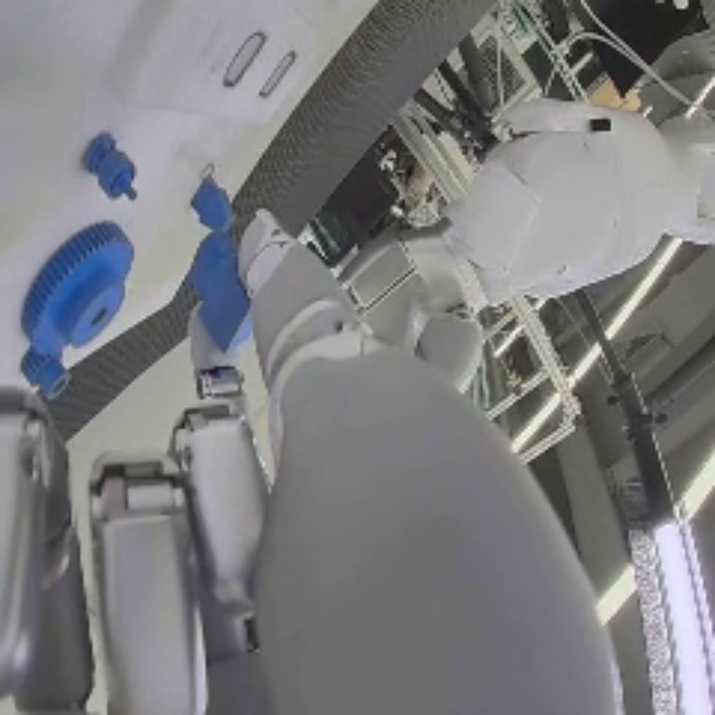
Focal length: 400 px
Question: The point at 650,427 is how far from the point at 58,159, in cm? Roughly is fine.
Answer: 83 cm

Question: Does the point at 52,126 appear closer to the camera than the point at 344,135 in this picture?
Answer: Yes

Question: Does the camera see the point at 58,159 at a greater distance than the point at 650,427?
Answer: No

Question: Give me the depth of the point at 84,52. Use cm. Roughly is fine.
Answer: 8 cm

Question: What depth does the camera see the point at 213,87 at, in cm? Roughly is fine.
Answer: 15 cm

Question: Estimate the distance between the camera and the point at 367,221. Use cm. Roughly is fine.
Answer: 177 cm

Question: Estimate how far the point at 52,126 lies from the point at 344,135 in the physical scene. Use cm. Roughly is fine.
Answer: 37 cm

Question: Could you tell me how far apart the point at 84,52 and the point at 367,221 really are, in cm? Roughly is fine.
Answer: 174 cm

